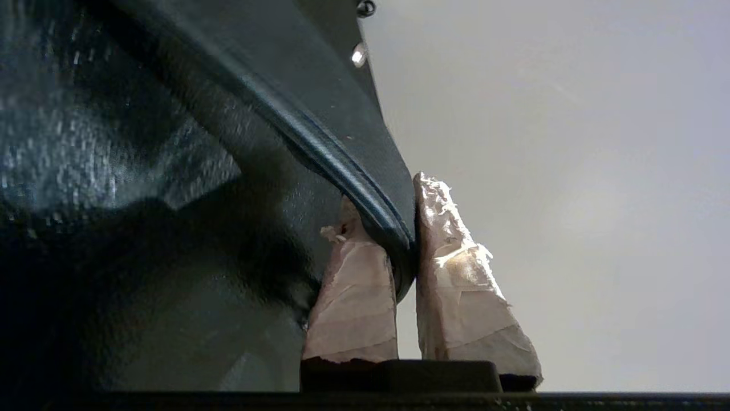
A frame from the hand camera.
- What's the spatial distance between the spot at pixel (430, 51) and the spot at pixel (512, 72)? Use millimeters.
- Approximately 76 mm.
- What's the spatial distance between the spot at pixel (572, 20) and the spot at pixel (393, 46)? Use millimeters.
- Approximately 152 mm.
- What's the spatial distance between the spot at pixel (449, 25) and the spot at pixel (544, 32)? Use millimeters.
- Approximately 81 mm.
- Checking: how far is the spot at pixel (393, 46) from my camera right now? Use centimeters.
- Approximately 34.8 cm.
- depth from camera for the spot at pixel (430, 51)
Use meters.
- Approximately 0.338 m.
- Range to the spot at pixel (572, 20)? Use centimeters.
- Approximately 29.1 cm.
